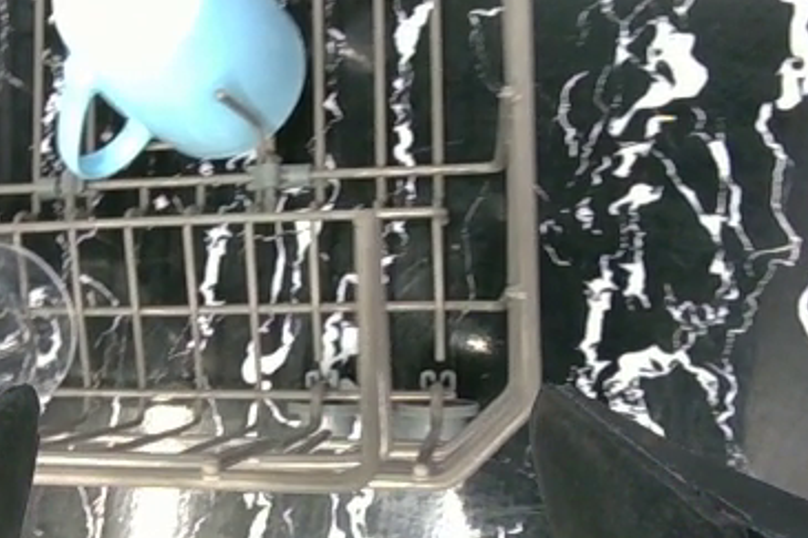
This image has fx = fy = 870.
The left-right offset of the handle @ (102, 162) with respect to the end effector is 8.6 cm to the left.
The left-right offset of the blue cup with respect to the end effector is 3.9 cm to the left.
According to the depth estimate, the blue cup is 30.7 cm from the camera.
